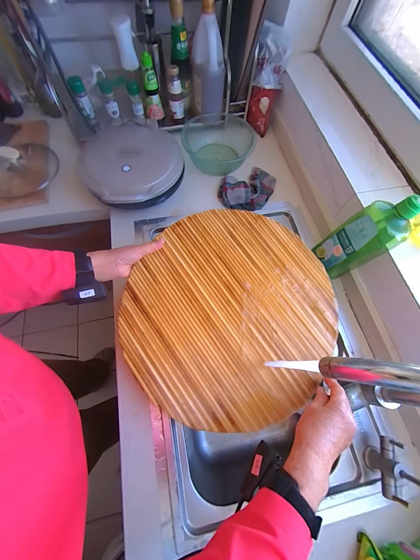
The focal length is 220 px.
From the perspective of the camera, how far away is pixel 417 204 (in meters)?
0.364

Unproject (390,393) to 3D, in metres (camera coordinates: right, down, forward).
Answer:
(0.300, 0.188, 0.363)

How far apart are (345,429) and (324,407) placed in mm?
33

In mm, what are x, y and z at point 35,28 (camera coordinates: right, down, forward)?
(-478, -690, 599)

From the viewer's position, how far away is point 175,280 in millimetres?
448

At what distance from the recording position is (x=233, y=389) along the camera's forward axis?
410mm

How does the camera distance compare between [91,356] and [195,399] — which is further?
[91,356]

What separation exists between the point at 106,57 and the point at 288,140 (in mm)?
652

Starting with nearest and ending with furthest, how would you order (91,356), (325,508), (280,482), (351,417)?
(280,482), (351,417), (325,508), (91,356)

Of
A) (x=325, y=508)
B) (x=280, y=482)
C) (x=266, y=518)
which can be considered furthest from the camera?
(x=325, y=508)

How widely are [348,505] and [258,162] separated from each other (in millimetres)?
942

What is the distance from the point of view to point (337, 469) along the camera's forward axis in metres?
0.432

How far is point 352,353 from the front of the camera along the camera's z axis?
50.4 centimetres

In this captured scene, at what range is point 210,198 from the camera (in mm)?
659

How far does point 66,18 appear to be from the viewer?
61.0 centimetres

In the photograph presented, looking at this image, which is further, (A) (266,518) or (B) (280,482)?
(B) (280,482)

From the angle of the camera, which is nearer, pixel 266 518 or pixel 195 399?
pixel 266 518

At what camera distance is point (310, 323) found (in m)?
0.429

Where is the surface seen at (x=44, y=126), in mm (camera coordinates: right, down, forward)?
(-535, -496, 708)

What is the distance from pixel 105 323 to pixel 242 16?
1.379 metres

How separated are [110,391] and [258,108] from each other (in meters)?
1.389

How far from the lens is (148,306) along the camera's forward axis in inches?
17.39

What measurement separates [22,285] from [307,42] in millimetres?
1049
